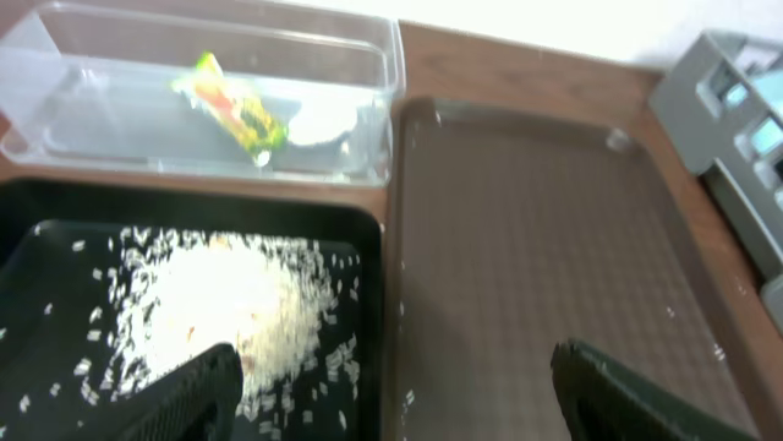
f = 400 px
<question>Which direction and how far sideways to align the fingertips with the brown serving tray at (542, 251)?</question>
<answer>Roughly 134 millimetres right for the brown serving tray at (542, 251).</answer>
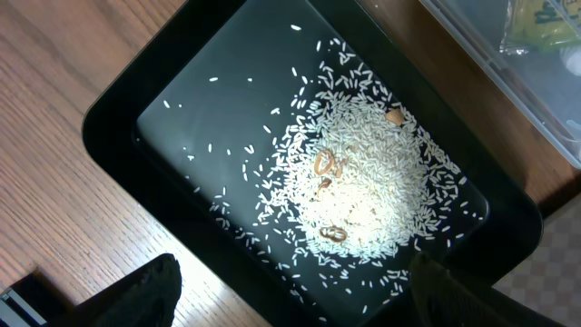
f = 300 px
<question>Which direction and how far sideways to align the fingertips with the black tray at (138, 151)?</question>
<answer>Roughly 118 millimetres left for the black tray at (138, 151).</answer>
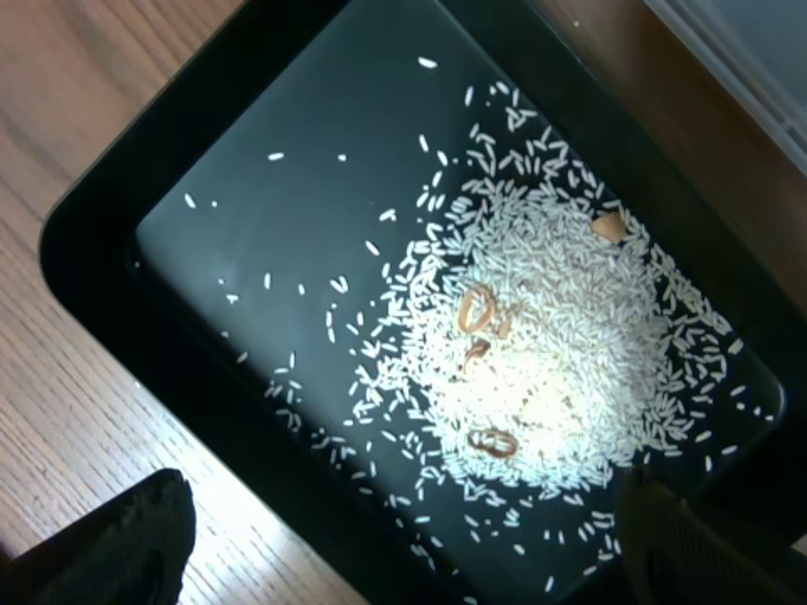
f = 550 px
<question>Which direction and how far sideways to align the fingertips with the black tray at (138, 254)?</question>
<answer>Roughly 109 millimetres left for the black tray at (138, 254).</answer>
